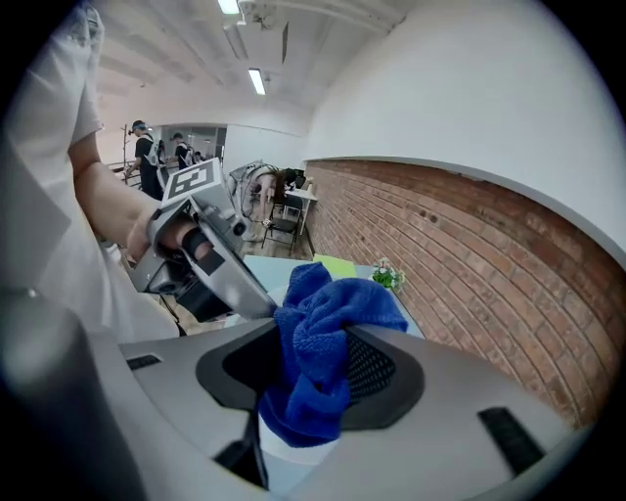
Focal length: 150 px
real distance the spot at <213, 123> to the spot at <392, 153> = 205.3 inches.
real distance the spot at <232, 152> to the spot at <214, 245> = 200.6 inches.
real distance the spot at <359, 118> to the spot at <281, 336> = 62.9 inches.
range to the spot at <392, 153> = 26.6 inches.
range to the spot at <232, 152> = 143.3 inches.
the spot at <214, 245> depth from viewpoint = 4.4 inches.
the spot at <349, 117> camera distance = 48.2 inches.
